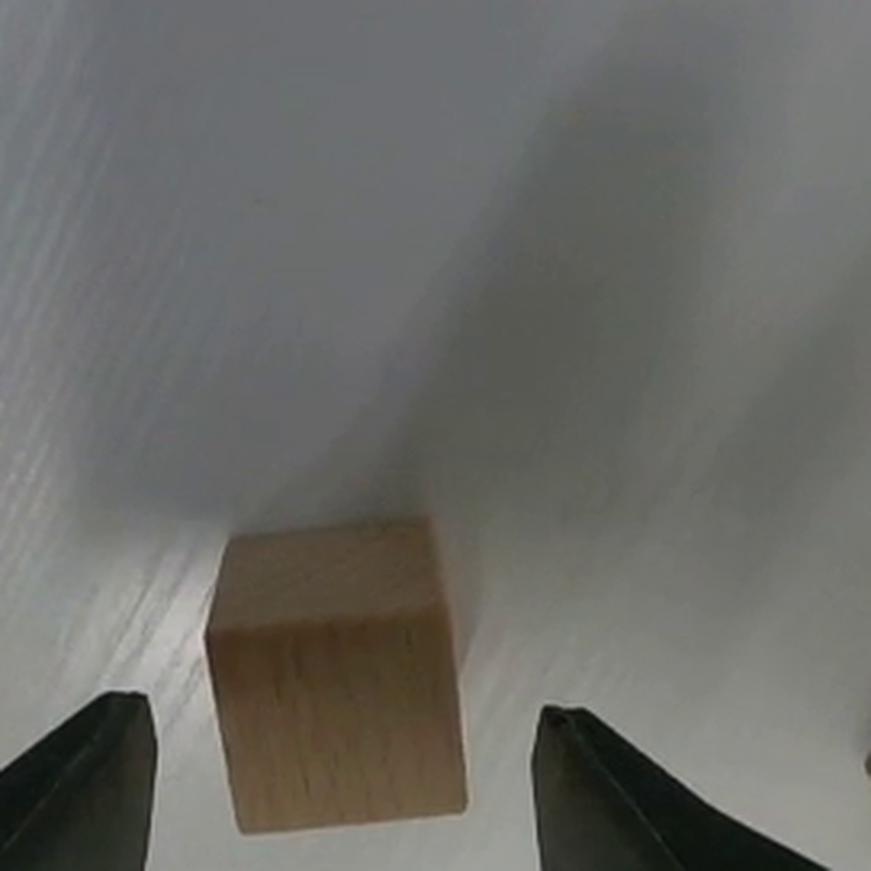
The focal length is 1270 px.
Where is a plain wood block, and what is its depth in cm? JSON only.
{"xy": [326, 641], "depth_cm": 15.2}
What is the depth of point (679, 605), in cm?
18.1
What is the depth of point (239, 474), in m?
0.173
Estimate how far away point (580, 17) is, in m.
0.151
